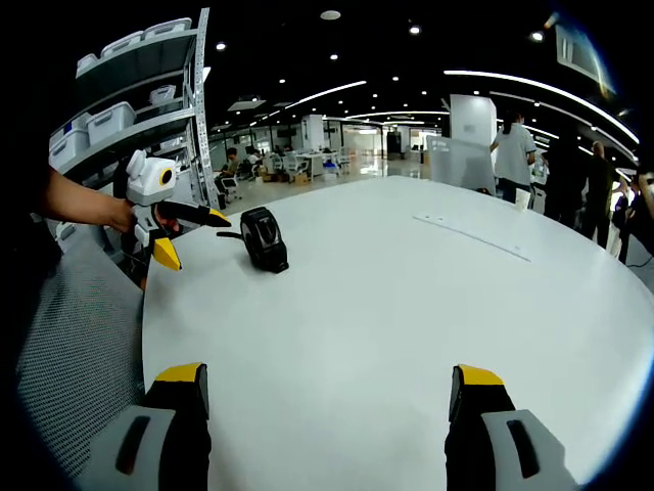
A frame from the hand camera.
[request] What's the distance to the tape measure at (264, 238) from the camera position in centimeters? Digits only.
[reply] 29.8
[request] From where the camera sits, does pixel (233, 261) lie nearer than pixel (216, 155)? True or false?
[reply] true
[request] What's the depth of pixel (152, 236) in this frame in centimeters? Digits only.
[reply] 18.8
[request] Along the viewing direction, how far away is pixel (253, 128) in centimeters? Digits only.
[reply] 487.0
